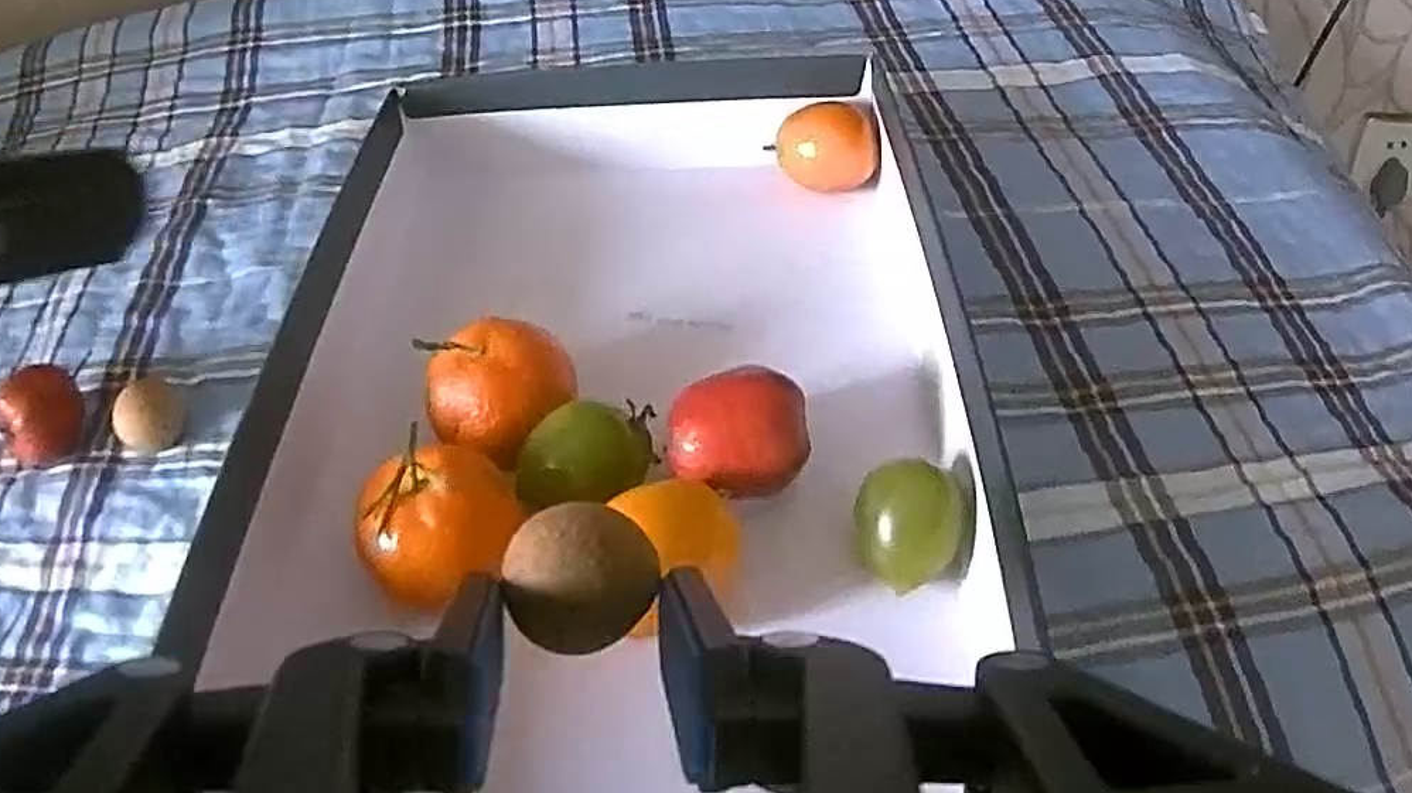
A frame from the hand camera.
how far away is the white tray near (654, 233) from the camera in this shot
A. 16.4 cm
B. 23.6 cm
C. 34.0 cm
C.
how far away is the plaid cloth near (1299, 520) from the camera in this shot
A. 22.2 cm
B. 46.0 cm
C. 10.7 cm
A.
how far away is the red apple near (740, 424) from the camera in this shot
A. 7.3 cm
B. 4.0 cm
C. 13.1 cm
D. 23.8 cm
D.
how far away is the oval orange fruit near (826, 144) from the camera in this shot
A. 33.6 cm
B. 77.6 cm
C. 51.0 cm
A.
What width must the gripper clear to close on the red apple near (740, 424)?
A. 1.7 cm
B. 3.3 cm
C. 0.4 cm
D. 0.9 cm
B.
